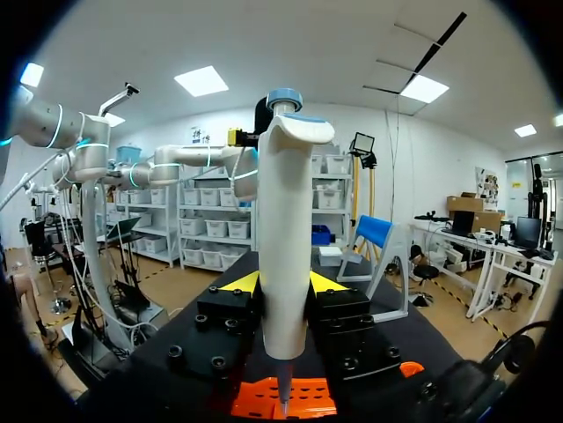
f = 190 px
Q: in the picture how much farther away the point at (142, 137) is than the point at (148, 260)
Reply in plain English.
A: 0.49 metres, approximately.
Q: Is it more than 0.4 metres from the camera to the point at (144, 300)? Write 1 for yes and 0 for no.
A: 1
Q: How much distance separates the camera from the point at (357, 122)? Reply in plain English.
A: About 2.59 metres.
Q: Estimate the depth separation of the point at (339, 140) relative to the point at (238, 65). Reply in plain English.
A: It's 0.95 metres farther away.
